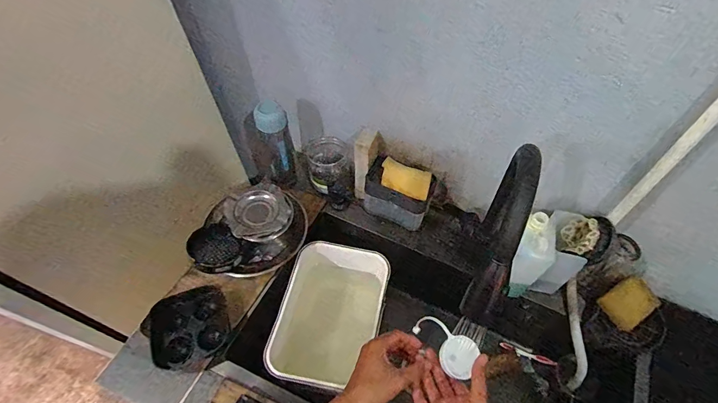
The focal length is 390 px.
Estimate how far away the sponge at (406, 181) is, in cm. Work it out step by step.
Edges: (382, 170), (429, 188)
True size ≈ 10.4 cm
Size in the image = √((429 − 382)² + (188 − 170)²) = 50 px
Distance = focal length × true size ÷ size in the image = 390 × 10.4 ÷ 50 = 81.1 cm
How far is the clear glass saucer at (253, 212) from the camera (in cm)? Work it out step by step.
Edges: (221, 211), (294, 211)
True size ≈ 14.6 cm
Size in the image = 294 − 221 = 73 px
Distance = focal length × true size ÷ size in the image = 390 × 14.6 ÷ 73 = 78.0 cm
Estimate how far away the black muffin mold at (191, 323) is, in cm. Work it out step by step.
Edges: (140, 329), (231, 329)
True size ≈ 16.2 cm
Size in the image = 231 − 140 = 91 px
Distance = focal length × true size ÷ size in the image = 390 × 16.2 ÷ 91 = 69.4 cm
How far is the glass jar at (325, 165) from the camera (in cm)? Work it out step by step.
Edges: (327, 136), (327, 194)
True size ≈ 13.2 cm
Size in the image = 194 − 136 = 58 px
Distance = focal length × true size ÷ size in the image = 390 × 13.2 ÷ 58 = 88.8 cm
